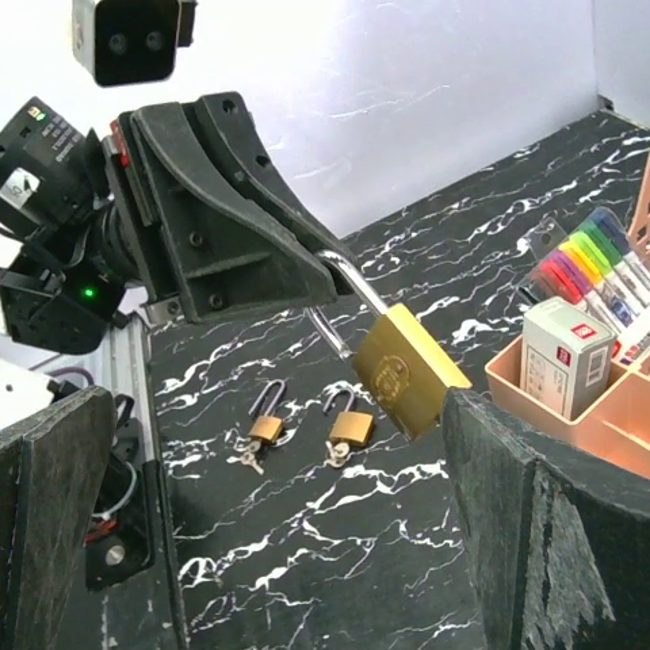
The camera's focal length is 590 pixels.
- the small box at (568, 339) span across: 0.067 metres
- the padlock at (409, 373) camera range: 0.210 metres
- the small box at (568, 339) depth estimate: 0.398 metres
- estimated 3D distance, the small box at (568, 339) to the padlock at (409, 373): 0.236 metres
